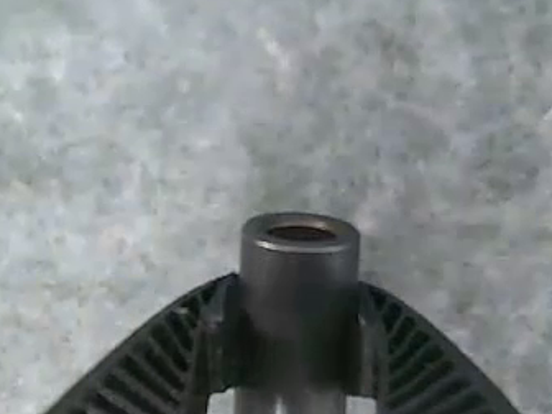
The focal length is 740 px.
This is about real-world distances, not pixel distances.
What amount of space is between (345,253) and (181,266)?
3.9cm

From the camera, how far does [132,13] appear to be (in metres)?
0.13

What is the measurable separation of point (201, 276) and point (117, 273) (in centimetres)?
1.6

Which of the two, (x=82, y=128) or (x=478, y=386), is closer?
(x=478, y=386)

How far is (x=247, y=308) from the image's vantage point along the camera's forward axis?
118mm

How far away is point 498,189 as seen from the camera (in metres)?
0.13

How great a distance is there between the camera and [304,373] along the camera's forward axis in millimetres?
116

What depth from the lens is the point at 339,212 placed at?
13.5 cm

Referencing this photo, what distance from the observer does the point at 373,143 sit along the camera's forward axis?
132mm

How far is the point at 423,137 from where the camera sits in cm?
13.0

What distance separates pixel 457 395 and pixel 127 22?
8.4 cm

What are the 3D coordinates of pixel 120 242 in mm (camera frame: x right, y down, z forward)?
(-29, 6, 141)

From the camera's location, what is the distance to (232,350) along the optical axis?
11.7 centimetres

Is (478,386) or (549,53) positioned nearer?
(478,386)

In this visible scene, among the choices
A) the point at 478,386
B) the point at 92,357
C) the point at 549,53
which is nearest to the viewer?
the point at 478,386

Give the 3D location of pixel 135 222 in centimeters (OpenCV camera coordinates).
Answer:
(-2.6, 0.3, 14.0)

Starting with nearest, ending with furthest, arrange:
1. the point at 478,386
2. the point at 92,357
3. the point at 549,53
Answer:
the point at 478,386, the point at 549,53, the point at 92,357

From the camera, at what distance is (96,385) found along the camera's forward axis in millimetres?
101

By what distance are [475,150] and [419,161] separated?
0.40 inches

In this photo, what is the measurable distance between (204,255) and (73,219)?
0.03m

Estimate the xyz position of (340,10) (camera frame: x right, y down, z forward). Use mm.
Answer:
(11, -34, 128)

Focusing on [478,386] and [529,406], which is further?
[529,406]

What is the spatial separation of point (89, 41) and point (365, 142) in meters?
0.05
